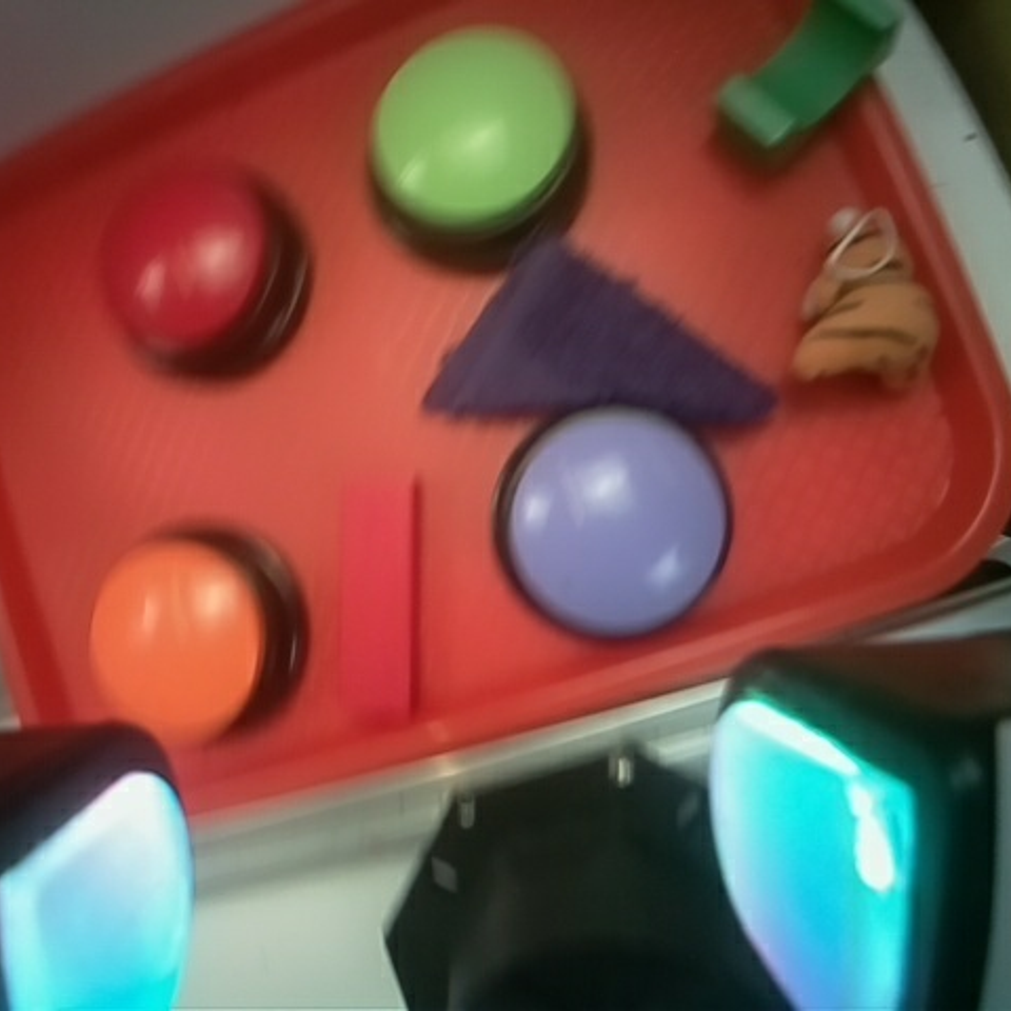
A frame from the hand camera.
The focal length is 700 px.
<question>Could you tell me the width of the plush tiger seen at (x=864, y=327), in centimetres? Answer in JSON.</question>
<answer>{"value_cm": 4.0}</answer>
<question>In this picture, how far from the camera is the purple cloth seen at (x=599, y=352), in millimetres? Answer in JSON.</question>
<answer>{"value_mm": 250}</answer>
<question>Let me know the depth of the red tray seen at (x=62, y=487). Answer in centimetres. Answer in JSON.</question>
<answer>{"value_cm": 30.2}</answer>
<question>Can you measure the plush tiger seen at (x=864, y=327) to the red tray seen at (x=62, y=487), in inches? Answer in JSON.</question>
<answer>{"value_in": 12.6}</answer>
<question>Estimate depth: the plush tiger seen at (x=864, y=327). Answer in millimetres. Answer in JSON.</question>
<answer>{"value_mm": 213}</answer>
